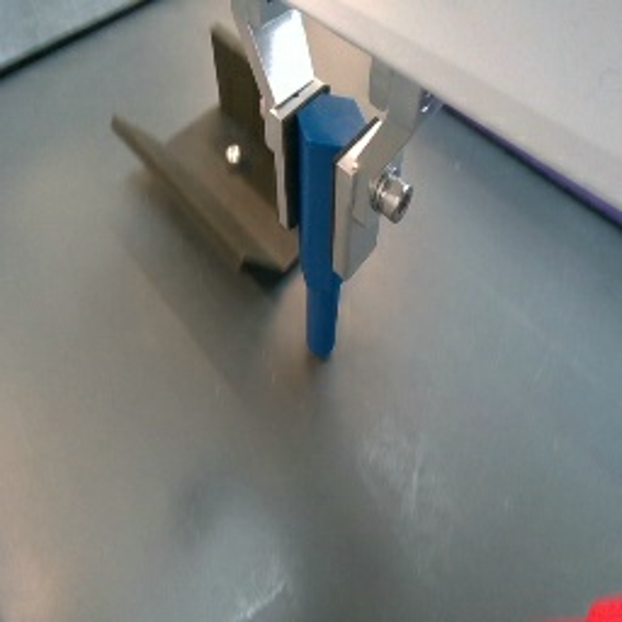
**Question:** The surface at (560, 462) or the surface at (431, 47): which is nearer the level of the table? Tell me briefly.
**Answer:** It's the surface at (560, 462).

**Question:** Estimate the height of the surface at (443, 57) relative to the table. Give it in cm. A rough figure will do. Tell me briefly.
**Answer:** Its height is 14 centimetres.

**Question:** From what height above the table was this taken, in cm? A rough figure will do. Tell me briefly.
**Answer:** It's 18 centimetres up.

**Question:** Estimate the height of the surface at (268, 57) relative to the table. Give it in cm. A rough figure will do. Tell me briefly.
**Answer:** Its height is 11 centimetres.

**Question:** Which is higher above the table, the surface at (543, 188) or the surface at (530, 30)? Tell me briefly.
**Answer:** It's the surface at (530, 30).

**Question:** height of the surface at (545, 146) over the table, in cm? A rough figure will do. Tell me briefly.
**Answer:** Its height is 14 centimetres.

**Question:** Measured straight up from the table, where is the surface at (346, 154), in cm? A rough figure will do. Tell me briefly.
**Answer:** Its height is 10 centimetres.

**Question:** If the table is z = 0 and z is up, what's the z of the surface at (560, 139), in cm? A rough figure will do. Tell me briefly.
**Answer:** Its height is 14 centimetres.

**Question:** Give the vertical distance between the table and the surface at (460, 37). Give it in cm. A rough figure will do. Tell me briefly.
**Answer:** It's 14 centimetres up.

